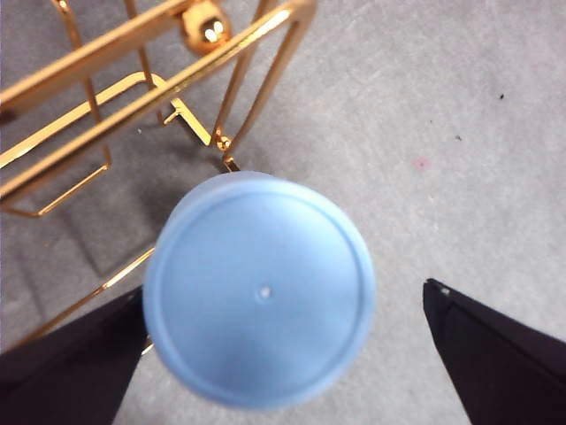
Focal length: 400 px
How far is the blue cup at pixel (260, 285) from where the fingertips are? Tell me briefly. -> 3.9 cm, roughly.
